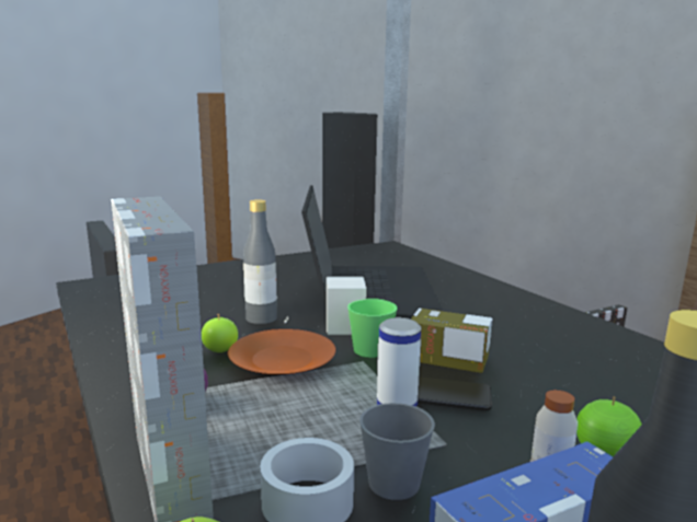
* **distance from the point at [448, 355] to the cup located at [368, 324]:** 13.7 cm.
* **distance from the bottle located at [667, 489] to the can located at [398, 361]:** 43.0 cm.
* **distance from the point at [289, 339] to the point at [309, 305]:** 20.9 cm.
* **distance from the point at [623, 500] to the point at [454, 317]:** 63.1 cm.
